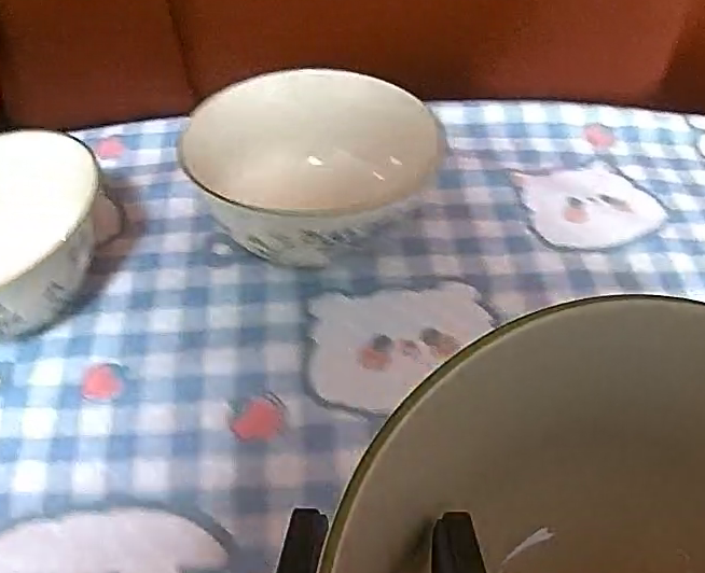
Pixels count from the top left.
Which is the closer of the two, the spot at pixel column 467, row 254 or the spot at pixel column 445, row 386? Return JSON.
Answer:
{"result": "spot at pixel column 445, row 386"}
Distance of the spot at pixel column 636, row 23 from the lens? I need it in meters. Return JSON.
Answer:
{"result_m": 0.415}
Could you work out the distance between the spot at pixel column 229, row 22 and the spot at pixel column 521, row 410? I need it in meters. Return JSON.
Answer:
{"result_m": 0.353}
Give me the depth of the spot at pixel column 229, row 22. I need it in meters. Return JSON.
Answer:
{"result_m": 0.396}
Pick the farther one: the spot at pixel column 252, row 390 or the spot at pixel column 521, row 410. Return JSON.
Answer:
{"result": "spot at pixel column 252, row 390"}
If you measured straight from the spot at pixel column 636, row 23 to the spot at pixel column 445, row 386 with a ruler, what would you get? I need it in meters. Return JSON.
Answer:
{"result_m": 0.413}
